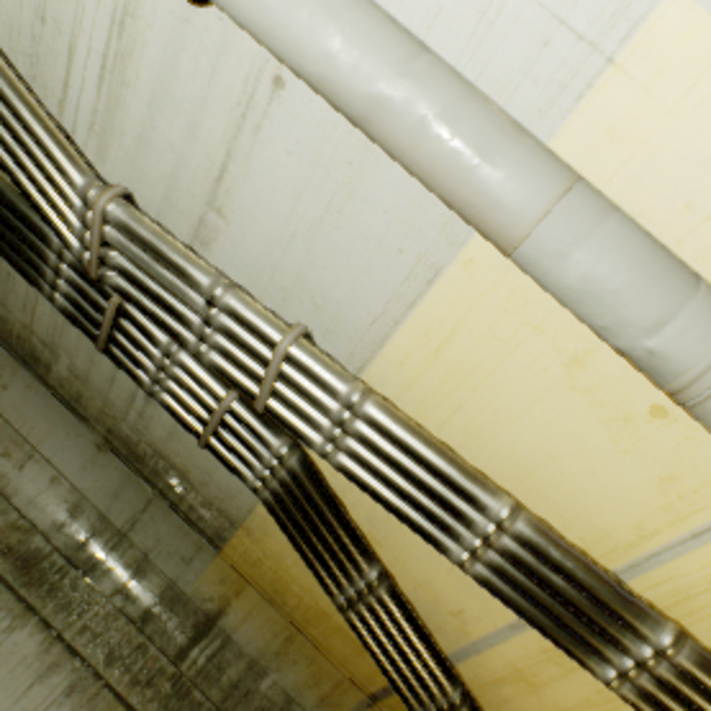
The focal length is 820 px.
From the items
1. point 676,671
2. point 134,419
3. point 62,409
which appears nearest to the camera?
point 676,671

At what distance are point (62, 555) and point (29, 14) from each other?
9.12 feet

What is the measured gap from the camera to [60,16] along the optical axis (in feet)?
8.74

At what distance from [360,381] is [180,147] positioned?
3.26 feet

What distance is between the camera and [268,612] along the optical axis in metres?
4.32

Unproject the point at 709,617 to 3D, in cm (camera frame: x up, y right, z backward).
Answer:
(-79, 108, -255)

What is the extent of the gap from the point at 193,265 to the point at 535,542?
144 cm

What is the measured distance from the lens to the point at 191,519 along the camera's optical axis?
4.27 metres

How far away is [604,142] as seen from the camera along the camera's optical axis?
1.85 metres

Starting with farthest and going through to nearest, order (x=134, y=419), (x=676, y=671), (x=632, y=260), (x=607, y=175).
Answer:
(x=134, y=419) > (x=676, y=671) > (x=607, y=175) > (x=632, y=260)

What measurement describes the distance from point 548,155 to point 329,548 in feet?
6.79

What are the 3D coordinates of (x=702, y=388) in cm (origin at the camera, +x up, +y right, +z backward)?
(-7, 74, -176)

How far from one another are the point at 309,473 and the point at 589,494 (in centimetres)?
113

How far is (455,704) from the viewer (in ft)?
11.6

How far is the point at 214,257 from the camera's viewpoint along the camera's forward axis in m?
2.93

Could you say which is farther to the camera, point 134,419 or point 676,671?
point 134,419

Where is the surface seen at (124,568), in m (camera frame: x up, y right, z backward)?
(-1.10, -1.21, -4.45)

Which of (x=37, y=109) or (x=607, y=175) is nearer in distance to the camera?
(x=607, y=175)

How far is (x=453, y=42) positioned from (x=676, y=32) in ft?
1.72

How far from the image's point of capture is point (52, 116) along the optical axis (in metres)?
3.00

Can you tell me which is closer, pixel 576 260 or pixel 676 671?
pixel 576 260

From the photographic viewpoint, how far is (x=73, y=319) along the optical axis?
139 inches

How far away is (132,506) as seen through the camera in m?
4.45
